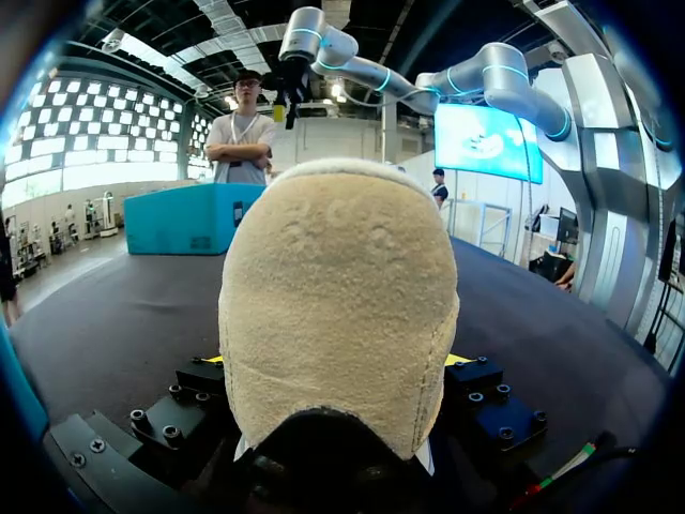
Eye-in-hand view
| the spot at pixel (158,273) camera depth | 0.285 metres |
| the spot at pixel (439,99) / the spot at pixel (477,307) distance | 0.727 metres |
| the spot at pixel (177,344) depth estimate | 0.145 metres |
